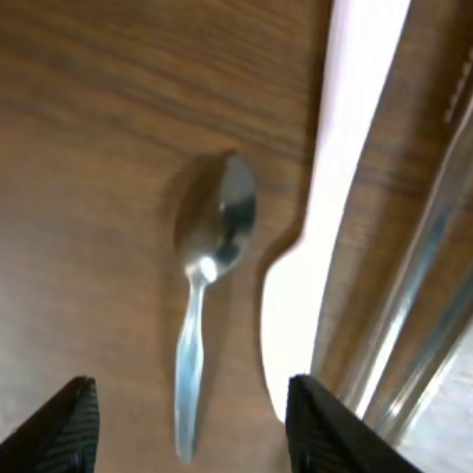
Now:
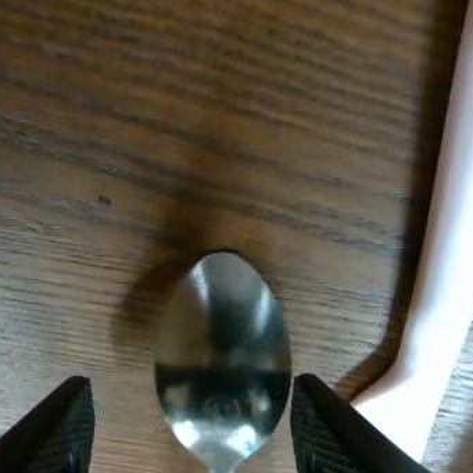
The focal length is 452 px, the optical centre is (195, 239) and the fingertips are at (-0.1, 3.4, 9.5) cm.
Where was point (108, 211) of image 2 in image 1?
[133, 124]
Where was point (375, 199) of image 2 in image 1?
[286, 125]
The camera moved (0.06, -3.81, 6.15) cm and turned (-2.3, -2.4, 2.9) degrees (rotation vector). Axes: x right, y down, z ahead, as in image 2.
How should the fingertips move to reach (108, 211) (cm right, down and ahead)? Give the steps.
Same point in image 1: (133, 124)
Lens distortion: small
Corrected for the turn = (133, 124) rotated by (2.3, 2.4, -2.9) degrees = (145, 108)
Disparity in y = 108 − 211 = -103 px
Pixels from centre = 108 − 239 = -131 px
Depth = (focal length × move down − pixels from centre × move ahead) ÷ disparity = (452 × (-3.81) − (-131) × 6.15) ÷ (-103) = (-1722.12 − (-805.65)) ÷ (-103) = -916.47 ÷ (-103) = 8.9 cm
Right of the camera = (x − centre x) × depth ÷ focal length = (108 − 195) × 8.9 ÷ 452 = -1.7 cm
Down from the camera = (y − centre y) × depth ÷ focal length = (211 − 239) × 8.9 ÷ 452 = -0.6 cm
From the fingertips = (right, down, depth) − fingertips = (-1.7, -0.6, 8.9) − (-0.1, 3.4, 9.5) = (-1.6, -4.0, -0.6) cm
Between the fingers? no
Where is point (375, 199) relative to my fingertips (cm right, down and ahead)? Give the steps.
Same point in image 1: (286, 125)
Lens distortion: small
Corrected for the turn = (286, 125) rotated by (2.3, 2.4, -2.9) degrees = (301, 99)
Disparity in y = 99 − 199 = -100 px
Pixels from centre = 99 − 239 = -140 px
Depth = (focal length × move down − pixels from centre × move ahead) ÷ disparity = (452 × (-3.81) − (-140) × 6.15) ÷ (-100) = (-1722.12 − (-861)) ÷ (-100) = -861.12 ÷ (-100) = 8.6 cm
Right of the camera = (x − centre x) × depth ÷ focal length = (375 − 195) × 8.6 ÷ 452 = 3.4 cm
Down from the camera = (y − centre y) × depth ÷ focal length = (199 − 239) × 8.6 ÷ 452 = -0.8 cm
From the fingertips = (right, down, depth) − fingertips = (3.4, -0.8, 8.6) − (-0.1, 3.4, 9.5) = (3.5, -4.2, -0.9) cm
Between the fingers? no
